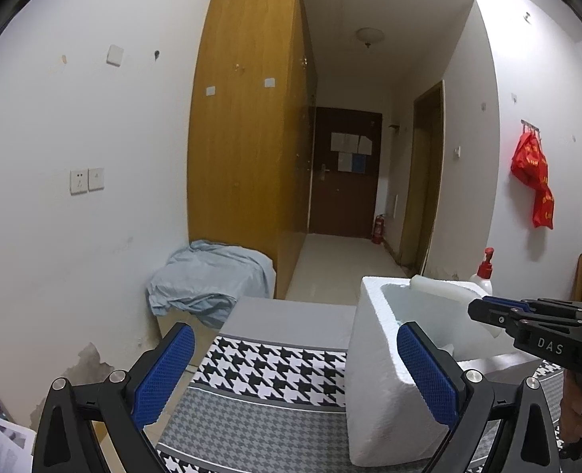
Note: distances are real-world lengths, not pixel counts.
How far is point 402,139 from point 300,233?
1.891 metres

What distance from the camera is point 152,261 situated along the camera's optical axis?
112.2cm

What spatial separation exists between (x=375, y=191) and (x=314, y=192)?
0.973 meters

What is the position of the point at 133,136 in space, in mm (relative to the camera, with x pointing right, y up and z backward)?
(-704, 461, -868)

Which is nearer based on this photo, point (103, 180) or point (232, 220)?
point (103, 180)

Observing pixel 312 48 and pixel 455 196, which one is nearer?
pixel 455 196

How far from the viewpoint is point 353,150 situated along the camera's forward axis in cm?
358.3

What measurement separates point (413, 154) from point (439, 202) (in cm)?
90.9

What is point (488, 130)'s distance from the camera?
105.9 centimetres

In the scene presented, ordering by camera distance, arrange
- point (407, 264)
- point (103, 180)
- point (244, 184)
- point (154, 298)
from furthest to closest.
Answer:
point (407, 264), point (244, 184), point (154, 298), point (103, 180)

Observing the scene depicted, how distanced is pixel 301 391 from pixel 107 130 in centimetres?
106.9

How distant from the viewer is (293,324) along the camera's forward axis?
1.495ft

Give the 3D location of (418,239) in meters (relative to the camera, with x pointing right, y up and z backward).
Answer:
(1.523, -0.016, -2.671)

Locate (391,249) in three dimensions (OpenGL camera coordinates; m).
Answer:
(1.373, -0.168, -3.164)

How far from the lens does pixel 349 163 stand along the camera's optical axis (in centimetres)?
365.0

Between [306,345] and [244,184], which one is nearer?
[306,345]

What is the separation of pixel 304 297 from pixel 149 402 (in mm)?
2015

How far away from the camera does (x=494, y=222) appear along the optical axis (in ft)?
3.566

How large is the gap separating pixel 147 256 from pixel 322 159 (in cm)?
316.3

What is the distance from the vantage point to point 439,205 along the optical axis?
1.845 m

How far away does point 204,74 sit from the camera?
1.212m

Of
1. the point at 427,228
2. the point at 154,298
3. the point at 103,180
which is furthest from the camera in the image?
the point at 427,228

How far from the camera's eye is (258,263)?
4.355 feet
